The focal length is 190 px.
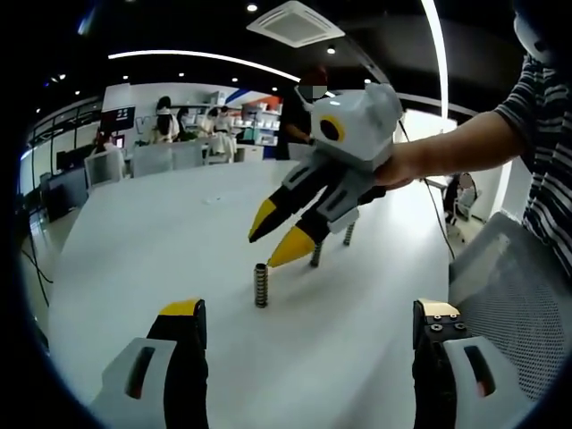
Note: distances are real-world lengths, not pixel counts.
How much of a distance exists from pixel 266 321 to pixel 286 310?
0.092ft

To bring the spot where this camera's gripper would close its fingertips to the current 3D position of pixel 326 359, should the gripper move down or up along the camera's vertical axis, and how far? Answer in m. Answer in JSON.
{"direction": "down", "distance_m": 0.077}

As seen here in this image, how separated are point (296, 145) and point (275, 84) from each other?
4201mm

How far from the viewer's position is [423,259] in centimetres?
33.3

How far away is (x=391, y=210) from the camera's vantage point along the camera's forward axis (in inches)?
24.26

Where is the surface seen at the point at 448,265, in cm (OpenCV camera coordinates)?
(32.4, 10.1, 31.9)

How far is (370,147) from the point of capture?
0.14 m

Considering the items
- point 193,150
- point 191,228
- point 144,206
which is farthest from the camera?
point 193,150

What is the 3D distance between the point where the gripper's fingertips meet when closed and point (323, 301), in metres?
0.12

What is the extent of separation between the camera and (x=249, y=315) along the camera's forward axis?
0.19m

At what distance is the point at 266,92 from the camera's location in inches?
165.94

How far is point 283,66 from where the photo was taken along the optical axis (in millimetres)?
3281

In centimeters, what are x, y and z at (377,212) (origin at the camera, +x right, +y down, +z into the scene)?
(24.0, -2.6, 57.1)

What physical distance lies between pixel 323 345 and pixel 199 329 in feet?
0.45

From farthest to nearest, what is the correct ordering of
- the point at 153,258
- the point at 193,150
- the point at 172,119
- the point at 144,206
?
the point at 172,119, the point at 193,150, the point at 144,206, the point at 153,258

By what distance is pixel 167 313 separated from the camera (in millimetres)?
72

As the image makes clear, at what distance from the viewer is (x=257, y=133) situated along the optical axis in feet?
13.40

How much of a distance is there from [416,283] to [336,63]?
4420 mm

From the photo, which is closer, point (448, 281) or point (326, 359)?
point (326, 359)

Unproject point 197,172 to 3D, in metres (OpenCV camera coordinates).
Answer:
(-0.539, -0.248, 0.838)

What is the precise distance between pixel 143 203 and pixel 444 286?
76.1 cm

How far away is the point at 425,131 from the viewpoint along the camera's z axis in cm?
330.9

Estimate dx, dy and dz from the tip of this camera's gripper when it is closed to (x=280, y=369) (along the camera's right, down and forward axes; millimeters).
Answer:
(-24, 77, 16)

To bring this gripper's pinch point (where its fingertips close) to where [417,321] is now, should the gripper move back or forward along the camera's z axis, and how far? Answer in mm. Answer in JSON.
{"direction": "back", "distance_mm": 34}

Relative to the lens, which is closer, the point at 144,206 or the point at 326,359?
the point at 326,359

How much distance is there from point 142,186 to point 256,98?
4965 mm

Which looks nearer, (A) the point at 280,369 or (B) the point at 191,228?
(A) the point at 280,369
